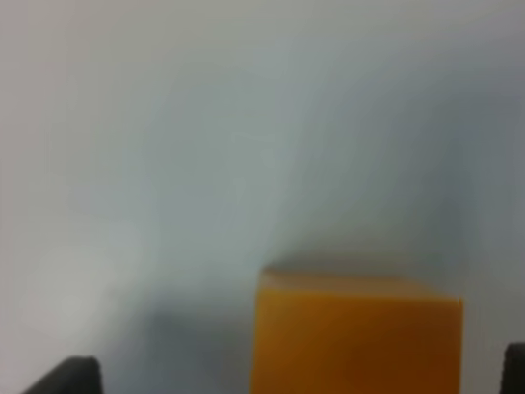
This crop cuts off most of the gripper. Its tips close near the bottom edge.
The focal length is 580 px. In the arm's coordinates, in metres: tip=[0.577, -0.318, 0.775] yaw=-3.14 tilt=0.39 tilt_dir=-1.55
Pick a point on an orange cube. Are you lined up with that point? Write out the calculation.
Orange cube: at (356, 370)
Spot straight below the gripper: (295, 383)
Error right in the picture ≈ 0.010 m
Error up in the picture ≈ 0.006 m
Picture right, in the arm's axes = (cos(yaw), sin(yaw)) = (cos(-3.14), sin(-3.14)) = (-1.000, -0.002)
Picture up, in the arm's axes = (-sin(yaw), cos(yaw)) = (0.002, -1.000)
Move = error right × picture right + error up × picture up = 0.010 × (-1.000, -0.002) + 0.006 × (0.002, -1.000) = (-0.010, -0.006) m
Target = tip + move = (0.577, -0.318) + (-0.010, -0.006) = (0.567, -0.324) m
Distance to move = √((-0.010)² + (-0.006)²) = 0.012 m
Lined up (within 0.02 m)? 0.012 < 0.02, so yes
